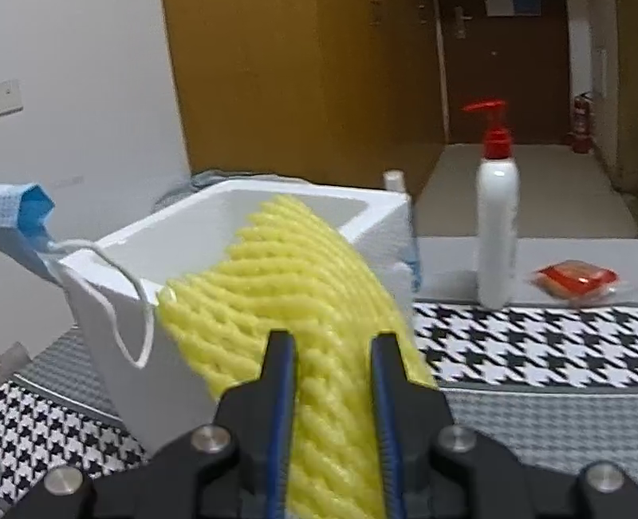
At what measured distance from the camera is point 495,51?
134.04 inches

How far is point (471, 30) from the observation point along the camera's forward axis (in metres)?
3.396

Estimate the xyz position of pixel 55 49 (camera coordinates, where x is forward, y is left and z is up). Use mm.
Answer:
(1144, 753, 577)

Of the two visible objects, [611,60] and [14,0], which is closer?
[14,0]

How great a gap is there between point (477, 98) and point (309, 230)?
391.3cm

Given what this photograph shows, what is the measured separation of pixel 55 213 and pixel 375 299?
1.337 m

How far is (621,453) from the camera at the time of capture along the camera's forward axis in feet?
0.907

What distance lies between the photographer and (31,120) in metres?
1.115

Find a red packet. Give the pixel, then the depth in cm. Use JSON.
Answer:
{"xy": [576, 278], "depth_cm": 44.8}

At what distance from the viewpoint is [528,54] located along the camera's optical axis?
3317mm

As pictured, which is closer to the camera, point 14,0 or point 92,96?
point 14,0

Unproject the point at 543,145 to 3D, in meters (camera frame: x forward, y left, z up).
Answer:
(3.549, -1.799, 0.887)

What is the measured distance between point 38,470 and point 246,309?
327mm

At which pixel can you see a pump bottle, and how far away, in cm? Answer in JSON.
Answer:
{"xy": [498, 220], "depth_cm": 42.4}

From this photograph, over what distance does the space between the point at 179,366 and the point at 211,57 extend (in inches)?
60.99

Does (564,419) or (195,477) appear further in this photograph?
(564,419)

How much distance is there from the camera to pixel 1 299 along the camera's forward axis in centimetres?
108.2

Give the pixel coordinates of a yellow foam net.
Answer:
(300, 299)

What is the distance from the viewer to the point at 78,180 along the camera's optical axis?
1301mm

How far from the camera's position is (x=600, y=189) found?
2630mm
